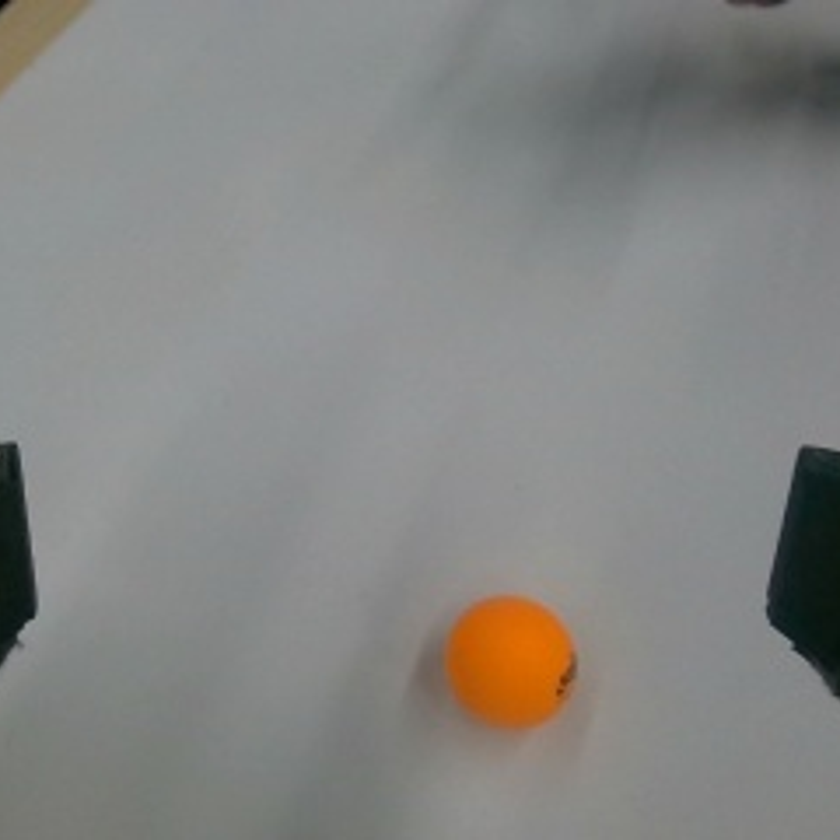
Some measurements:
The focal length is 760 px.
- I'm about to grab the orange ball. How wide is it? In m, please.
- 0.039m.
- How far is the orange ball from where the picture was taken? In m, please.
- 0.228m.
